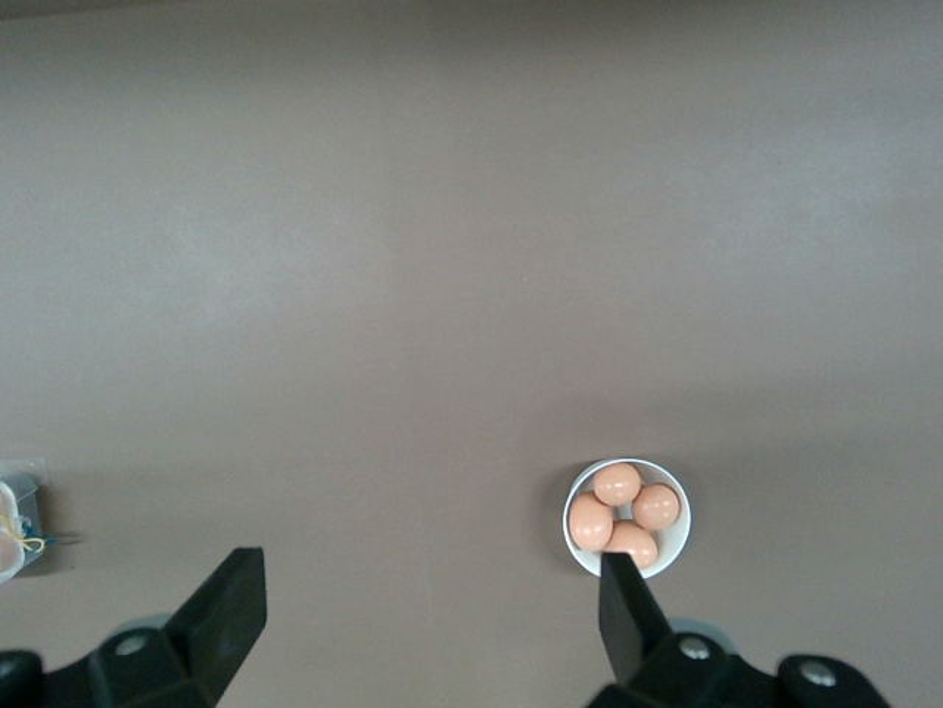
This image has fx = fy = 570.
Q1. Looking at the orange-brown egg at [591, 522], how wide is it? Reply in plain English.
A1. About 1.6 inches.

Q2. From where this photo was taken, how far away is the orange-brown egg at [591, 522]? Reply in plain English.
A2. Around 20.5 inches.

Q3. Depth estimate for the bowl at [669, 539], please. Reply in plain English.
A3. It's 21.1 inches away.

